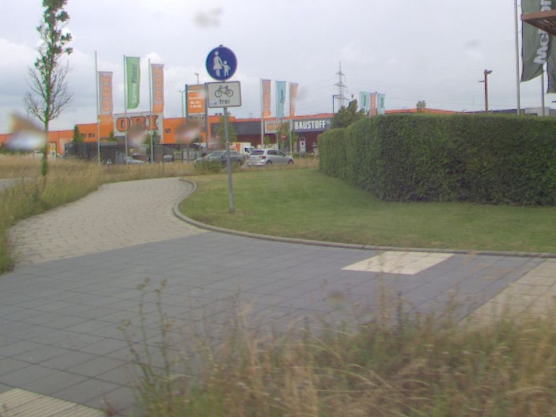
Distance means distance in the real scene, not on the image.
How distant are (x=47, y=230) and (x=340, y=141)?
10859mm

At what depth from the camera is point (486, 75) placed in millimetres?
41186

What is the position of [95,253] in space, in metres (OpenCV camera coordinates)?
(-2.33, 0.54, 9.02)

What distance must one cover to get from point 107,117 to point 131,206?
145 feet

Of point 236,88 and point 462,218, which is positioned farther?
point 236,88

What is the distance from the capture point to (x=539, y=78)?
79.4 feet

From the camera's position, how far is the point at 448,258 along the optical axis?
7.28 metres

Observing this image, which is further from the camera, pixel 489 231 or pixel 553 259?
pixel 489 231

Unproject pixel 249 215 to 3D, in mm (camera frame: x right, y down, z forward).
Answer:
(-468, 106, 11661)

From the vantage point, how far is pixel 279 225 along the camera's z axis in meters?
10.2

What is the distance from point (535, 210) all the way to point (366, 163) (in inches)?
209

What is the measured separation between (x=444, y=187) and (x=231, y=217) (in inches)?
157

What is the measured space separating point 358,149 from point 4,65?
28.0 ft

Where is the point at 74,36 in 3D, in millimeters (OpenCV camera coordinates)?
(-6007, -4982, 20267)

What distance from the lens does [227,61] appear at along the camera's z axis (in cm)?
1171

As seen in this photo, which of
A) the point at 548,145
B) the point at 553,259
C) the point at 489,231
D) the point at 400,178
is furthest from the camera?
the point at 400,178

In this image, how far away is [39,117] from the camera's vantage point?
20.1m

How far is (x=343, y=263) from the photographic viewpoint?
7.48 m

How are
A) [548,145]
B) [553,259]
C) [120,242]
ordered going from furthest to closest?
1. [548,145]
2. [120,242]
3. [553,259]

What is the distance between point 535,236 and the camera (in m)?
8.09

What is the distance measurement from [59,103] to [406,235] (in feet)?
47.0

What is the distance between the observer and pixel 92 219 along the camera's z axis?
1267 cm
